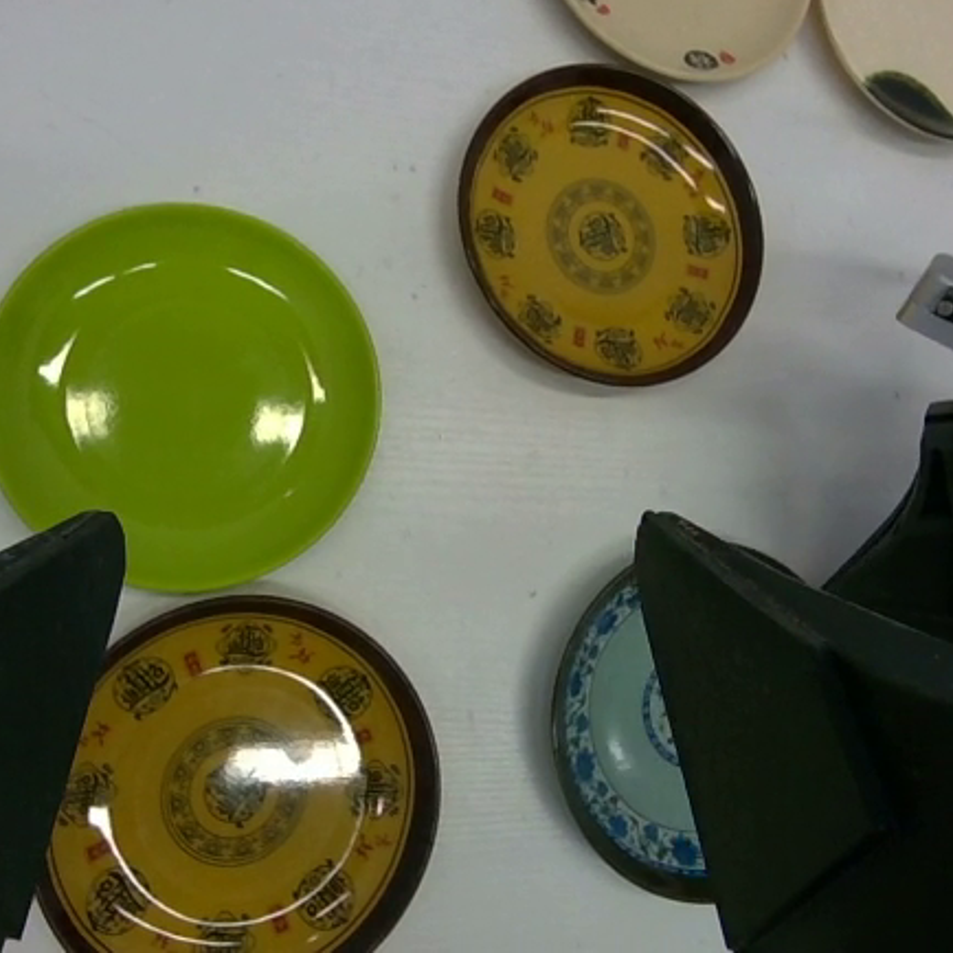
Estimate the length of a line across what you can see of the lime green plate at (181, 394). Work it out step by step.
Physical size: about 15.0 cm
Edge pixels: (8, 292), (354, 495)
Apparent size = sqrt((354 - 8)^2 + (495 - 292)^2) = 401 px
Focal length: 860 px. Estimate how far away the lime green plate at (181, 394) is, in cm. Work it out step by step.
Distance = focal length * physical size / apparent size = 860 * 15.0 / 401 = 32.2 cm
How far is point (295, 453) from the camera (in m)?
0.34
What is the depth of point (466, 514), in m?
0.36
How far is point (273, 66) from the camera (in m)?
0.37
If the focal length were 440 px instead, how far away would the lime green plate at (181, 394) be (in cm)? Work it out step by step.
Distance = focal length * physical size / apparent size = 440 * 15.0 / 401 = 16.5 cm
